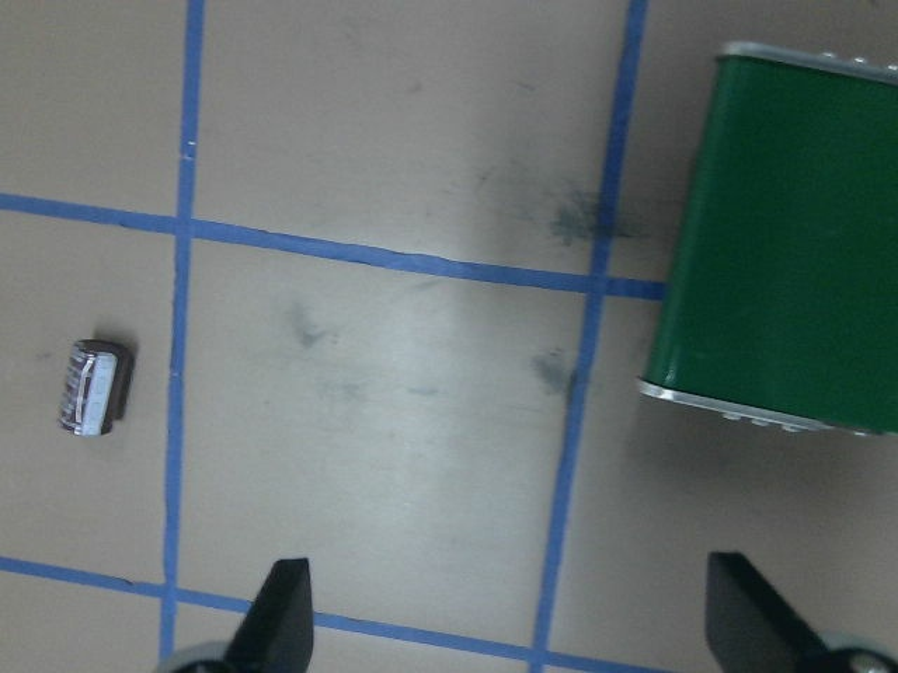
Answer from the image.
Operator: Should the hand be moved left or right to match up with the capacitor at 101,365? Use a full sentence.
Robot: Horizontally, the capacitor at 101,365 is offset from the gripper to the left.
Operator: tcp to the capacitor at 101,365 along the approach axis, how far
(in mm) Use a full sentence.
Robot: The fingertips would draw even with the capacitor at 101,365 after a forward move of 215 mm.
